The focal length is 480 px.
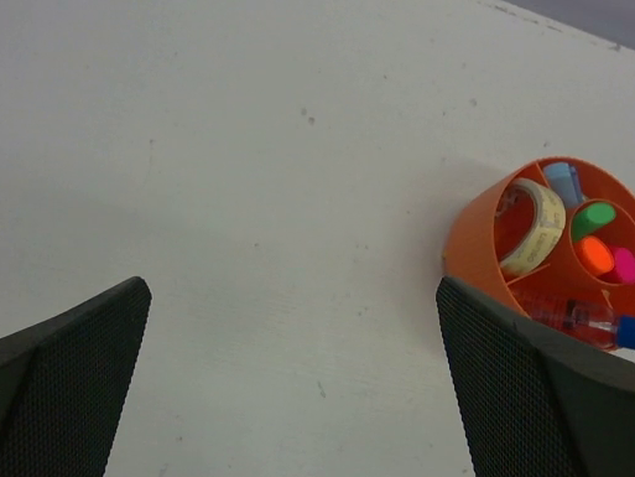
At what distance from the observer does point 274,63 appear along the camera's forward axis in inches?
18.00

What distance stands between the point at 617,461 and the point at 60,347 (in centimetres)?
10.0

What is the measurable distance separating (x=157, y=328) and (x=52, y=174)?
149 millimetres

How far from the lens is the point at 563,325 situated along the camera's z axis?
34.8cm

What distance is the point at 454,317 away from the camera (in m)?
0.136

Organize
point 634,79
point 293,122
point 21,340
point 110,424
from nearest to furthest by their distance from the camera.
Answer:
point 21,340, point 110,424, point 293,122, point 634,79

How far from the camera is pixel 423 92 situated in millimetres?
490

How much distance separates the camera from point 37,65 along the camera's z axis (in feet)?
1.311

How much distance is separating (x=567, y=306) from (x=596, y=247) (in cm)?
5.6

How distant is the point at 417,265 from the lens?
425 mm

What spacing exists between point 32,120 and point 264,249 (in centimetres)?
21.4

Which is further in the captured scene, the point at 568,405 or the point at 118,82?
the point at 118,82

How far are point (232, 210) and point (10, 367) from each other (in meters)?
0.320

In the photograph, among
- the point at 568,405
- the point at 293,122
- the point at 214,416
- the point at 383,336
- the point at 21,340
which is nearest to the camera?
the point at 568,405

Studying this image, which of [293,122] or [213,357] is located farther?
[293,122]

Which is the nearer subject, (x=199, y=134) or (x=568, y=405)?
(x=568, y=405)

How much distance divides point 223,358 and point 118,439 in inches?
3.45

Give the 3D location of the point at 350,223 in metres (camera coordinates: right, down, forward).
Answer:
(0.029, -0.013, 0.422)

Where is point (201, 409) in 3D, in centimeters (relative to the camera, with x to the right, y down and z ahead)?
(-8.4, 12.3, 34.6)

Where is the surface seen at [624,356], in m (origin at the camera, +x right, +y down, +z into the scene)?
(0.284, 0.109, 0.445)

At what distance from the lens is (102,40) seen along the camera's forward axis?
0.421m

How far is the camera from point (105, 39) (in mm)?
423

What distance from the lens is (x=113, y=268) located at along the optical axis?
0.362m
